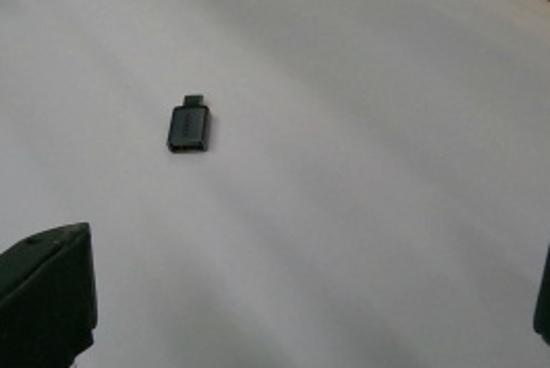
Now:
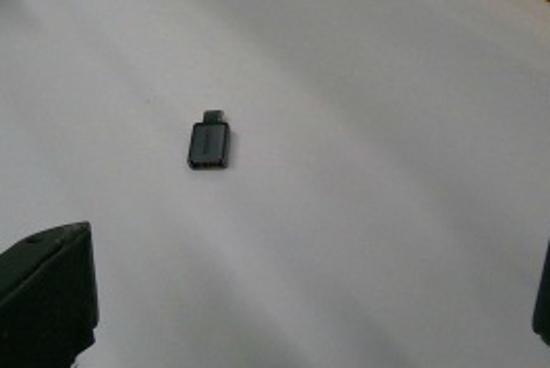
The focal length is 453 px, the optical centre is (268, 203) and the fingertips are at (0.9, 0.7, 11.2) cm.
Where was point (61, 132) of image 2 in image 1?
[40, 117]
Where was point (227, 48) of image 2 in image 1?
[208, 36]
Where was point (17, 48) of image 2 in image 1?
[0, 36]
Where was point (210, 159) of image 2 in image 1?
[190, 142]
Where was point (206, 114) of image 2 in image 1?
[186, 98]
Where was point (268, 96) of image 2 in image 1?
[249, 82]
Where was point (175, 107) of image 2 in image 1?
[155, 92]
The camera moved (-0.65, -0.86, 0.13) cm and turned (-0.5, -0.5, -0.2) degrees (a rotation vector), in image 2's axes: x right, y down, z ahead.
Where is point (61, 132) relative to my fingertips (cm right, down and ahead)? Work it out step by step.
Same point in image 1: (40, 117)
Lens distortion: small
Without the rotation = (40, 117) rotated by (0.5, 0.5, 0.2) degrees = (45, 112)
Parallax in y = 112 - 132 = -20 px
Pixels from centre = 112 - 203 = -91 px
Depth = (focal length * move down - pixels from centre * move ahead) / parallax = (453 * (-0.86) - (-91) * 0.13) / (-20) = (-389.58 - (-11.83)) / (-20) = -377.75 / (-20) = 18.9 cm
Right of the camera = (x - centre x) * depth / focal length = (61 - 268) * 18.9 / 453 = -8.6 cm
Down from the camera = (y - centre y) * depth / focal length = (132 - 203) * 18.9 / 453 = -3.0 cm
From the fingertips = (right, down, depth) - fingertips = (-8.6, -3.0, 18.9) - (0.9, 0.7, 11.2) = (-9.5, -3.7, 7.7) cm
Between the fingers? no
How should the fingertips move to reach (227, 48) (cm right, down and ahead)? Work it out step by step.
Same point in image 1: (208, 36)
Lens distortion: small
Without the rotation = (208, 36) rotated by (0.5, 0.5, 0.2) degrees = (212, 31)
Parallax in y = 31 - 48 = -17 px
Pixels from centre = 31 - 203 = -172 px
Depth = (focal length * move down - pixels from centre * move ahead) / parallax = (453 * (-0.86) - (-172) * 0.13) / (-17) = (-389.58 - (-22.36)) / (-17) = -367.22 / (-17) = 21.6 cm
Right of the camera = (x - centre x) * depth / focal length = (227 - 268) * 21.6 / 453 = -2.0 cm
Down from the camera = (y - centre y) * depth / focal length = (48 - 203) * 21.6 / 453 = -7.4 cm
From the fingertips = (right, down, depth) - fingertips = (-2.0, -7.4, 21.6) - (0.9, 0.7, 11.2) = (-2.9, -8.1, 10.4) cm
Between the fingers? no
